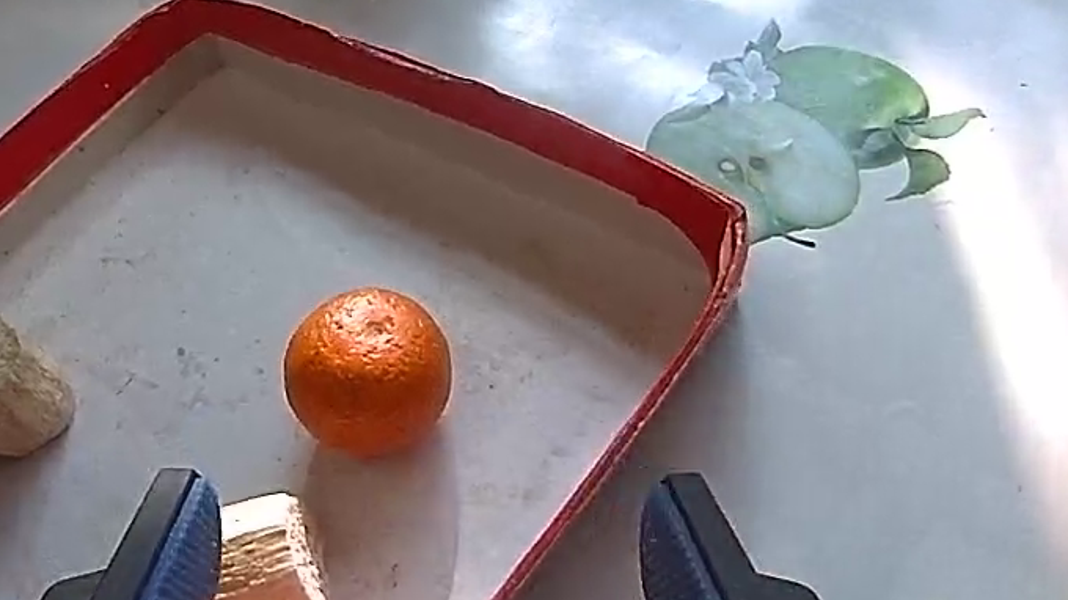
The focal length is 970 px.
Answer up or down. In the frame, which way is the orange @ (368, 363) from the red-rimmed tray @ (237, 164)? down
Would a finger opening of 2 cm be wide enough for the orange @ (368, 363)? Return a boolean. false
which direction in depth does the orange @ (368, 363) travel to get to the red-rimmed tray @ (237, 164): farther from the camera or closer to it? farther
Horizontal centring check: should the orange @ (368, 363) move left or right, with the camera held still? right
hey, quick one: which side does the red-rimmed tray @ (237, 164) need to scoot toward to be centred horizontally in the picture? right
